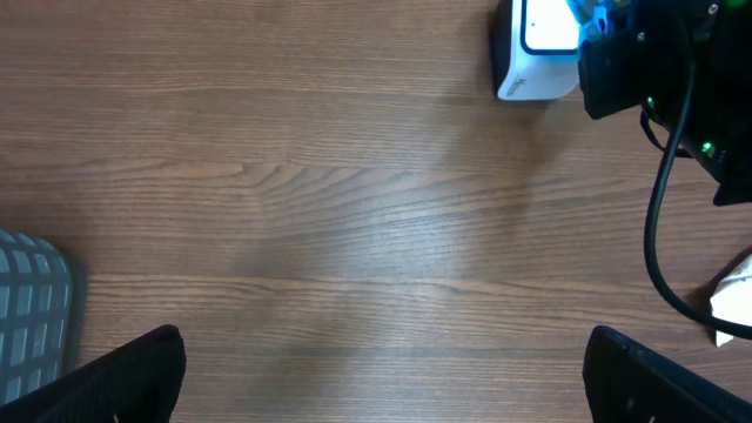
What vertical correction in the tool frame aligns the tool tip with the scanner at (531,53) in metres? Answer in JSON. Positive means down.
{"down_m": -0.048}
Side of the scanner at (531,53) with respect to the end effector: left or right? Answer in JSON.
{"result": "right"}
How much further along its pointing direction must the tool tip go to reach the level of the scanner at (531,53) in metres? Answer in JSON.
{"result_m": 0.352}
